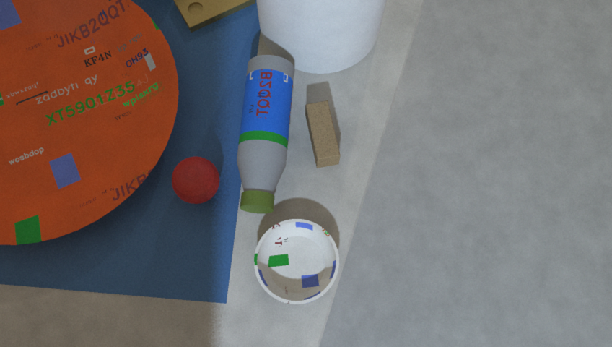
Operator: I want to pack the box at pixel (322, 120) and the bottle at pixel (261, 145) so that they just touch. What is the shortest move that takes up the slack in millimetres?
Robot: 14
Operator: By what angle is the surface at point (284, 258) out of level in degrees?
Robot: 0
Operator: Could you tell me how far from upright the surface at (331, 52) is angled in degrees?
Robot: 0
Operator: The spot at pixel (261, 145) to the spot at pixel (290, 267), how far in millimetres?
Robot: 112
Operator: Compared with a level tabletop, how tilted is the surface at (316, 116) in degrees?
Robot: 0
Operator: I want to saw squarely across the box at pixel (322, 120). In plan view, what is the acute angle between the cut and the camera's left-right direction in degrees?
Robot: 12
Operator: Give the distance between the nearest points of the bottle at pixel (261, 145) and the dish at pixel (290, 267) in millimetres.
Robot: 12
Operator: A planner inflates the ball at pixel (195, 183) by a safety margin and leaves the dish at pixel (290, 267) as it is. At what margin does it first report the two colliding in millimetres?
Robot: 59
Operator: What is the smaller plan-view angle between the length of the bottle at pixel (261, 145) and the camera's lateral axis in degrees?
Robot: 86
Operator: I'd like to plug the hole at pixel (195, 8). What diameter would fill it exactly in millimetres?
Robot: 16
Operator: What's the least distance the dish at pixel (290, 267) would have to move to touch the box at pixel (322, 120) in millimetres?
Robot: 57
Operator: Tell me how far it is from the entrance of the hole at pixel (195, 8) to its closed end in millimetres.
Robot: 3
